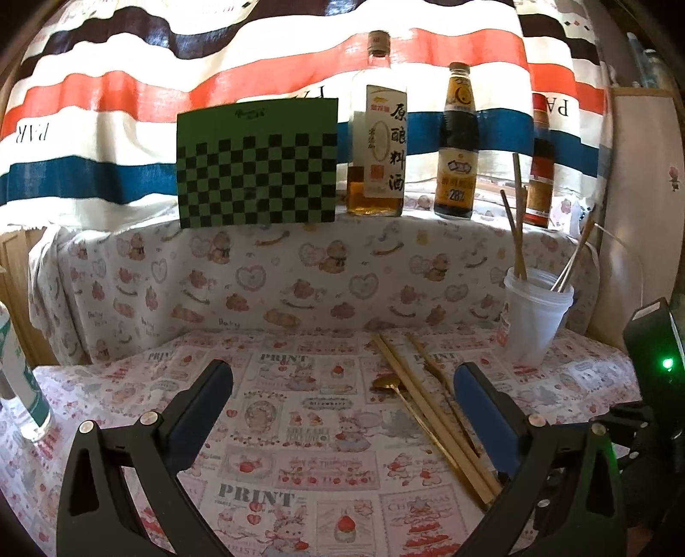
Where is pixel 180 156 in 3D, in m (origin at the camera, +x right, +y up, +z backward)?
(-0.170, 0.138, -0.218)

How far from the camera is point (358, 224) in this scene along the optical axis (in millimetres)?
293

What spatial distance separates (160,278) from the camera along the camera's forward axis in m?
0.285

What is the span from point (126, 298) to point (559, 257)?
2.294 ft

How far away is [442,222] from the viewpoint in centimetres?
30.8

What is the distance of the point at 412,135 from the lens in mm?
317

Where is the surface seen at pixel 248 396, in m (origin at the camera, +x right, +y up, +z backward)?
(-0.088, -0.105, -0.226)

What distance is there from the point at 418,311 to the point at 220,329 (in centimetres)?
26.6

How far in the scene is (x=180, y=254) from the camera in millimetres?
277

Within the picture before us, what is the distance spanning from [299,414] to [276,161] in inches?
9.41

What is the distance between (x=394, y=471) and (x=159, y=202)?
1.392 ft

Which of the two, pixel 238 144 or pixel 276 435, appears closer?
pixel 276 435

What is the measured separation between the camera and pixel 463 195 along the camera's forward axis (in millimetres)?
325

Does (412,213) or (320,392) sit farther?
(412,213)

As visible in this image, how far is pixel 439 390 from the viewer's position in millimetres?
238

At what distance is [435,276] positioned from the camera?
0.327 meters

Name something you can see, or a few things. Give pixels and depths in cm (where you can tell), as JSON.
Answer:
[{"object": "clear bottle", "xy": [22, 386]}, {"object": "chopsticks", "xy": [428, 407], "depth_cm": 21.6}, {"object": "green checkered board", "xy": [257, 163], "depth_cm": 23.4}]

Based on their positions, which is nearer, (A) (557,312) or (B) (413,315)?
(A) (557,312)
